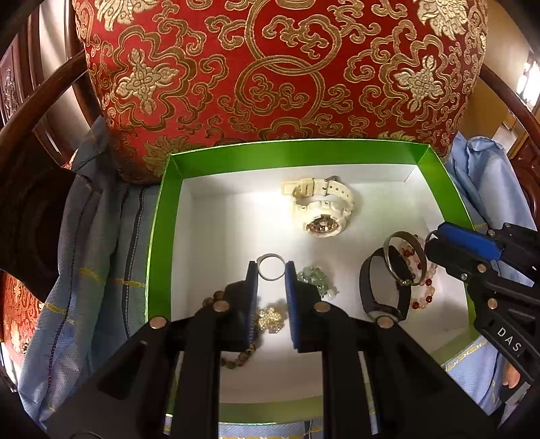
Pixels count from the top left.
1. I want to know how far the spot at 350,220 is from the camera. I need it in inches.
8.2 in
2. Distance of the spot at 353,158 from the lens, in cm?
18.9 cm
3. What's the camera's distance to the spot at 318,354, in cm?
14.6 cm
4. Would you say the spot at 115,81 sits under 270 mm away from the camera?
Yes
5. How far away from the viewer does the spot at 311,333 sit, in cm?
6.9 cm
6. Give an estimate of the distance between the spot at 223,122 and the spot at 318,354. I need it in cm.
21.1 cm
